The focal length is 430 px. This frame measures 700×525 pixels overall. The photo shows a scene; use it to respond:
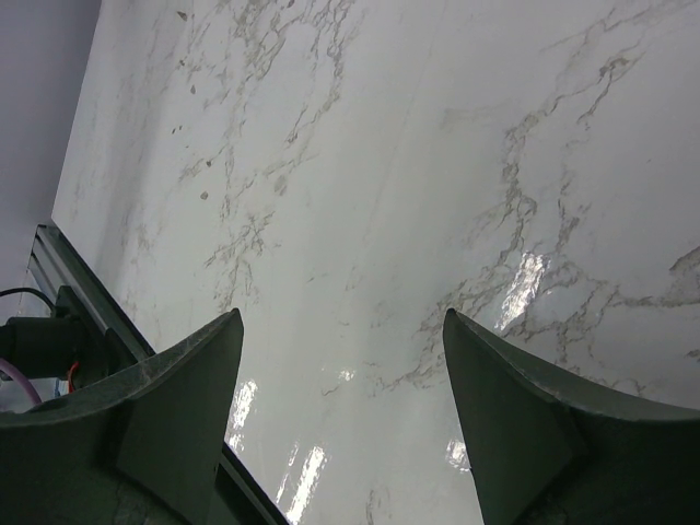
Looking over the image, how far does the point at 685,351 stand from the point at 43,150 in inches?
30.60

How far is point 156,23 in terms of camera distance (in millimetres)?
440

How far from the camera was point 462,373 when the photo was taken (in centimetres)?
12.8

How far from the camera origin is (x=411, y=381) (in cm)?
19.0

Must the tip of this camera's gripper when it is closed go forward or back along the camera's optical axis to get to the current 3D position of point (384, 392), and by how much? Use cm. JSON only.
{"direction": "forward", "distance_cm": 5.0}

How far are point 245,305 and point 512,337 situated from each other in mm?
174

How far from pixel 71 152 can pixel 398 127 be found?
1.868 feet

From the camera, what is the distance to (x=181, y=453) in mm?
95

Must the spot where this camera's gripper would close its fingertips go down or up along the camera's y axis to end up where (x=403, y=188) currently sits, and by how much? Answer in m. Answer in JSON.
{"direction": "up", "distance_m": 0.057}

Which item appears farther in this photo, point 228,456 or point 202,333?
point 228,456

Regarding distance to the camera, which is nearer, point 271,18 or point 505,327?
point 505,327

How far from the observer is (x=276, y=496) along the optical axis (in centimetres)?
24.0

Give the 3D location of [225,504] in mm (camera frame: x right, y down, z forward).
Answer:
(-77, 152, 268)

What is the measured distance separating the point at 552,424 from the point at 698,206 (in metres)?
0.103

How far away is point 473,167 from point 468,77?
1.67 inches

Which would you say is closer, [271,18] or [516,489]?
[516,489]

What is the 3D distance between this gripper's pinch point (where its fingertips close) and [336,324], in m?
0.076

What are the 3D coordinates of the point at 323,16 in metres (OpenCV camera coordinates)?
(-0.015, -0.151, 0.260)

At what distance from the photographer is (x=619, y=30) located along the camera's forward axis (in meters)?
0.150

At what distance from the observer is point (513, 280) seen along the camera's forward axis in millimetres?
165

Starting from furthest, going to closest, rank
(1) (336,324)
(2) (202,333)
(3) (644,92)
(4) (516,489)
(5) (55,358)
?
(5) (55,358) > (1) (336,324) > (3) (644,92) > (2) (202,333) > (4) (516,489)

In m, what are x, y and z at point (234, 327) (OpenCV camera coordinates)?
(-0.037, 0.021, 0.138)

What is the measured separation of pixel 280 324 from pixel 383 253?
0.083m

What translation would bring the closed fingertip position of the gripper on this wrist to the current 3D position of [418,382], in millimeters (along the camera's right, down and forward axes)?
(33, 31, 39)

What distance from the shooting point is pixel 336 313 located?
8.87 inches

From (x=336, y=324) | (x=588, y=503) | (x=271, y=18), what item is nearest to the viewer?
(x=588, y=503)

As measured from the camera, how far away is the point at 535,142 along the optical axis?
0.543ft
